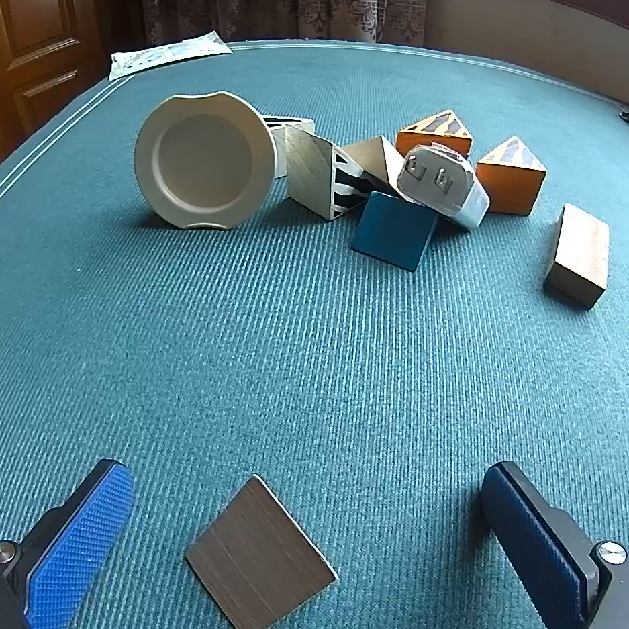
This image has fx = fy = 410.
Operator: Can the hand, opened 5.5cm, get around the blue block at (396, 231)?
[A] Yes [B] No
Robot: A
